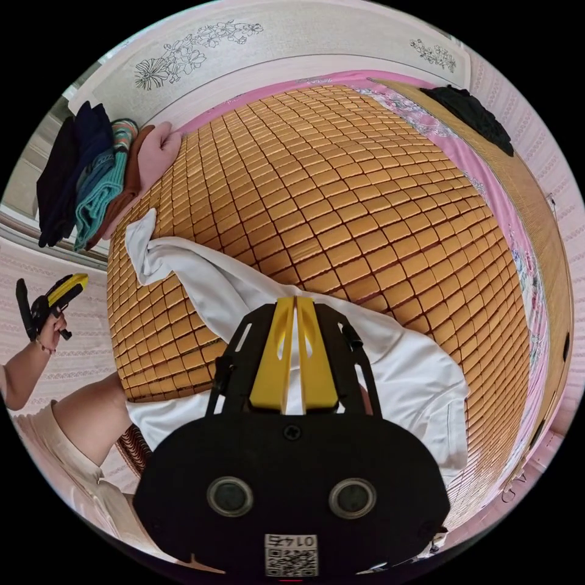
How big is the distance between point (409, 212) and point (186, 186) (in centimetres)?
41.5

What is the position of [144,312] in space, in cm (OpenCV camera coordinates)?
(-27.5, 2.6, 24.4)

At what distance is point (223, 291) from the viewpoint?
8.40 inches

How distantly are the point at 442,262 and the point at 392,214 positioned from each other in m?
0.10

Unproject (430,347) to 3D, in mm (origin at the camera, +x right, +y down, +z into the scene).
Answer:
(170, 60, 164)

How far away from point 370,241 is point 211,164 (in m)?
0.35

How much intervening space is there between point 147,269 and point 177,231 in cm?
9.1

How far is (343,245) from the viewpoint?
0.20 m

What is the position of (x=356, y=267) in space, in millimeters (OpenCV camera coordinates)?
(79, -38, 200)

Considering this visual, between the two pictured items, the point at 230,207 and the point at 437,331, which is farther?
the point at 230,207

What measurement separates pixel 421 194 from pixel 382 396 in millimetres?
306

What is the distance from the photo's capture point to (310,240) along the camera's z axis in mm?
212

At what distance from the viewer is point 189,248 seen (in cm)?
22.3

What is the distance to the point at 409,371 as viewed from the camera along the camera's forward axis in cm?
16.8

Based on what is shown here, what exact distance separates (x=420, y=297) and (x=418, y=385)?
114 mm

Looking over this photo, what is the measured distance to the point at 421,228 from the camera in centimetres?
19.2

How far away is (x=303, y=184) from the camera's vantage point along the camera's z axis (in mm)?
226

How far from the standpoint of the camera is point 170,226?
0.26 meters

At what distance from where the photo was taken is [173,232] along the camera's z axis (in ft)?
0.83
